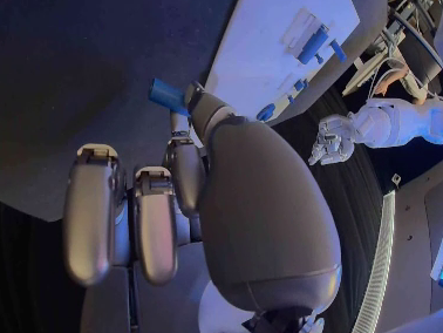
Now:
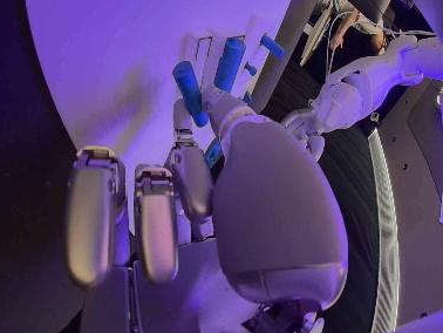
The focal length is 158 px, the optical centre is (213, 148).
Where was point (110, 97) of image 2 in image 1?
[262, 8]
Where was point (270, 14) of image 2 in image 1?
[341, 27]
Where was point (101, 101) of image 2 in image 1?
[259, 6]
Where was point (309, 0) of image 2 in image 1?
[369, 35]
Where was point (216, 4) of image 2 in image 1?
out of view
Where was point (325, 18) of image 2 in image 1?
[376, 60]
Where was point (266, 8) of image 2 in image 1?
[341, 21]
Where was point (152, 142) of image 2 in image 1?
[252, 63]
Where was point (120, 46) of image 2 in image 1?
out of view
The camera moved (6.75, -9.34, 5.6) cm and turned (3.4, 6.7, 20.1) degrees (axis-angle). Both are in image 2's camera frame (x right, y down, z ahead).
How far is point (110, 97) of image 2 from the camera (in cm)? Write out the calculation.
Match in image 1: (262, 8)
Lens distortion: too large to triangulate
Depth ≈ 9.8 cm
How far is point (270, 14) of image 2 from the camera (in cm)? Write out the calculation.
Match in image 1: (341, 27)
Lens distortion: too large to triangulate
Depth ≈ 22.0 cm
